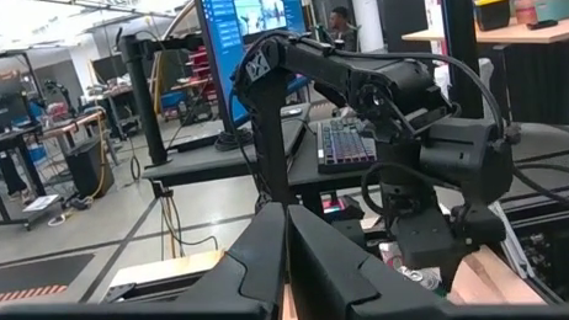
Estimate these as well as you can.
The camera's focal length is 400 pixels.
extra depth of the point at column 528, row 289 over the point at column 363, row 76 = 19.5 cm
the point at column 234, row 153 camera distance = 114.1 cm
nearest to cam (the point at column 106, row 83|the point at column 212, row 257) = the point at column 212, row 257
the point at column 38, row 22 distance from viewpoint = 449.5 cm
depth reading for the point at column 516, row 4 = 274.4 cm
